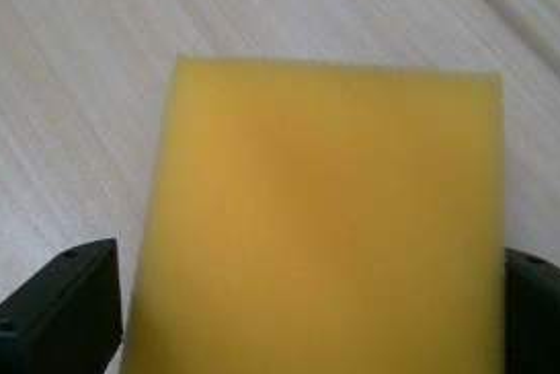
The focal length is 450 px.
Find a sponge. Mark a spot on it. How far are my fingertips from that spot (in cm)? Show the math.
Where the fingertips would meet: at (284, 255), depth ~ 11.2 cm
Sponge: at (318, 270), depth ~ 8.2 cm
Forward = object depth - fingertip depth = 8.2 - 11.2 = -3.0 cm
Right of the fingertips ~ 0.4 cm
Down from the fingertips ~ 0.1 cm
Total distance = sqrt(forward**2 + right**2 + down**2) = sqrt((-3.0)**2 + 0.4**2 + 0.1**2) = 3.0 cm
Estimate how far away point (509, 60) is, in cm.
12.4
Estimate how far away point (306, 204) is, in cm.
8.5
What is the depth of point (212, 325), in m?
0.081
